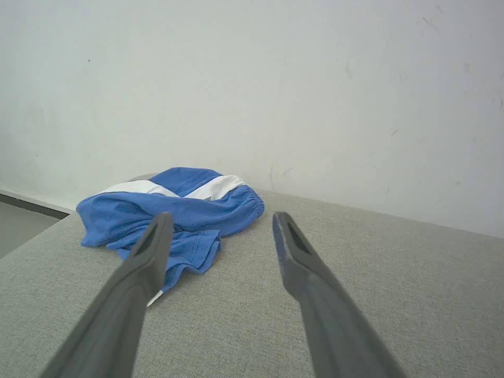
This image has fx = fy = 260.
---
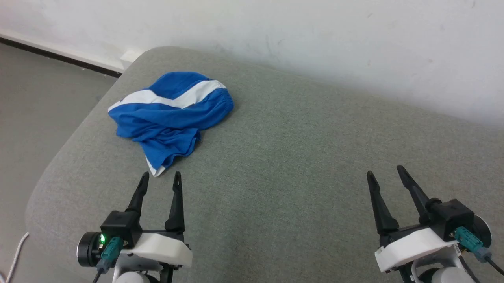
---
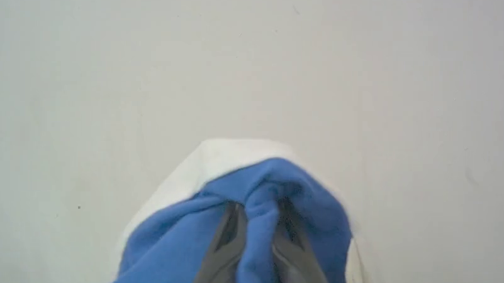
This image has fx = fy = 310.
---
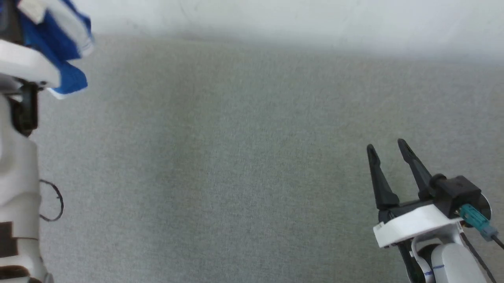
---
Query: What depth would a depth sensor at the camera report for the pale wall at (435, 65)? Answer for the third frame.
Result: 0.360 meters.
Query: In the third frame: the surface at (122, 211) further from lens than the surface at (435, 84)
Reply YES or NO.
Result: YES.
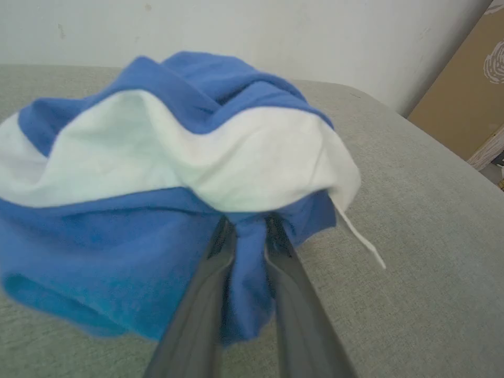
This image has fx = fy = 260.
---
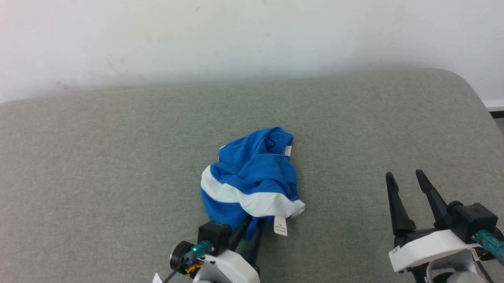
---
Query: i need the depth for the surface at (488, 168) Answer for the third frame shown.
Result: 0.357 meters.
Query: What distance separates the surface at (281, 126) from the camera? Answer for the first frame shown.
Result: 0.608 meters.
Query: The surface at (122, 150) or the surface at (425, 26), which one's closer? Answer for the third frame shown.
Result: The surface at (425, 26).
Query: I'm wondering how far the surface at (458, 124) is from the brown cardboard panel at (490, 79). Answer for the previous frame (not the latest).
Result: 0.153 meters.
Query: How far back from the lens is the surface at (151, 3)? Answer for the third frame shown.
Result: 0.477 meters.
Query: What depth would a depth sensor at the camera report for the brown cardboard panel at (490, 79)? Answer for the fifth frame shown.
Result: 0.703 meters.
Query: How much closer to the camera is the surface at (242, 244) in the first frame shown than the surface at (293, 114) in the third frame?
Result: 0.092 meters.
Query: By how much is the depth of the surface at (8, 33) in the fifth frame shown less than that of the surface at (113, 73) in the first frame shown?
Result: 0.306 meters.
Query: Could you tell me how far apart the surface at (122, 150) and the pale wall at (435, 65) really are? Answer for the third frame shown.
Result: 0.490 meters.
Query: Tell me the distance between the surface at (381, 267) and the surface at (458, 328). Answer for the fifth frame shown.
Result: 0.066 meters.
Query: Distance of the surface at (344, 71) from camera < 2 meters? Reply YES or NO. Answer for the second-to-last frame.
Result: YES.
